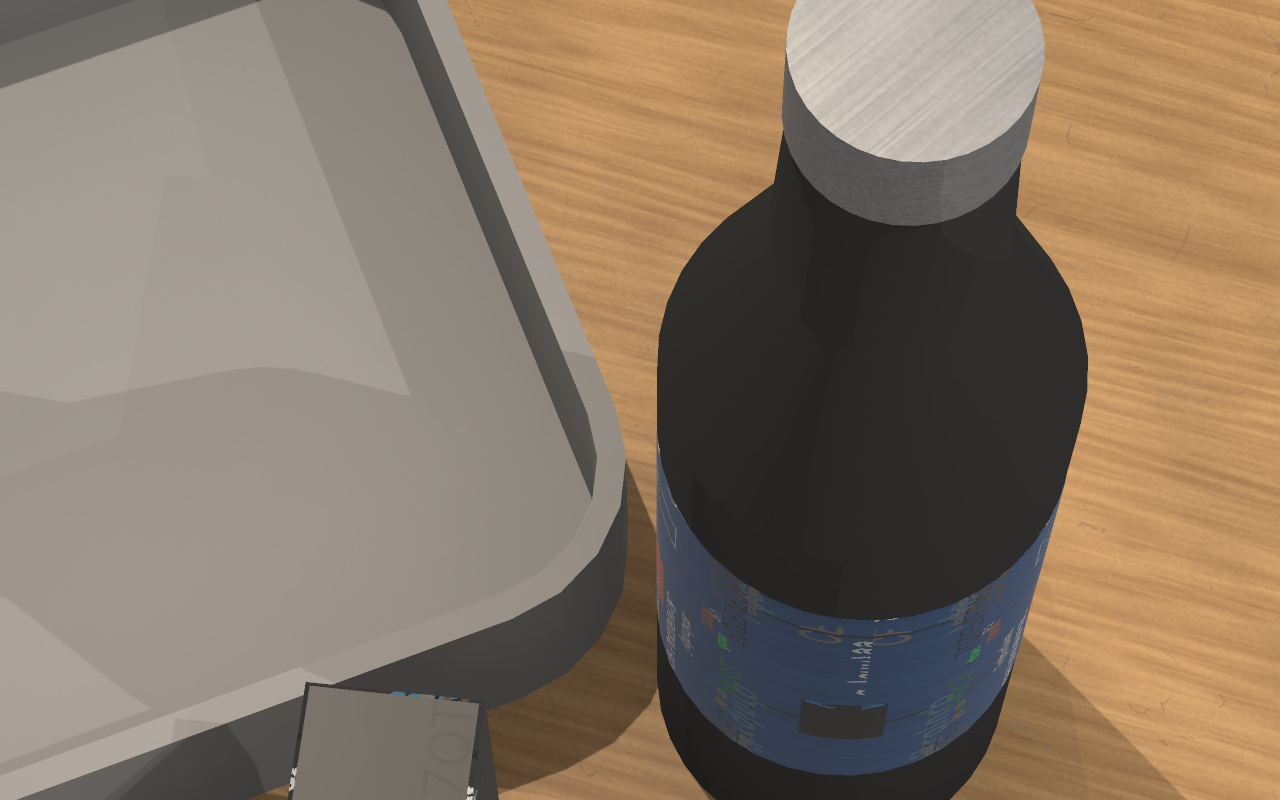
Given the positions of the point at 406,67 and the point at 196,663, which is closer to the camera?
the point at 196,663

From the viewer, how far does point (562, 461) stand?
656 millimetres

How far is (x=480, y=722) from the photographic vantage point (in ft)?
1.851

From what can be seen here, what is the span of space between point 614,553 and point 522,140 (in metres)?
0.096

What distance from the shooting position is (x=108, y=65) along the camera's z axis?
2.252ft

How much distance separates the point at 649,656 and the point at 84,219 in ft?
0.433

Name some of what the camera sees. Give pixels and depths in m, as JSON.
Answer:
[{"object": "bottle", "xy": [865, 418], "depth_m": 0.483}]

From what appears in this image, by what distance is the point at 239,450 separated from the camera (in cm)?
65.7

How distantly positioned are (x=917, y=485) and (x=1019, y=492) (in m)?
0.018

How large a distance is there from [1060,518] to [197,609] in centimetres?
15.2

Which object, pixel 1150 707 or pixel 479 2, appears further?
pixel 479 2

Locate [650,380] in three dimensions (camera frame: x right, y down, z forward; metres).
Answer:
(0.002, -0.004, 0.665)

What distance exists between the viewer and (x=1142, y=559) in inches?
25.64

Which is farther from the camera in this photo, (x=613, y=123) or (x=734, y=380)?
(x=613, y=123)

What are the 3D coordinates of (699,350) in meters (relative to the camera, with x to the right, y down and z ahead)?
(0.008, -0.007, 0.501)

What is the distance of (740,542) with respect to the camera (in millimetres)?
514

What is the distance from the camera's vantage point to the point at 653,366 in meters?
0.666

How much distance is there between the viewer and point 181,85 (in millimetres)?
685
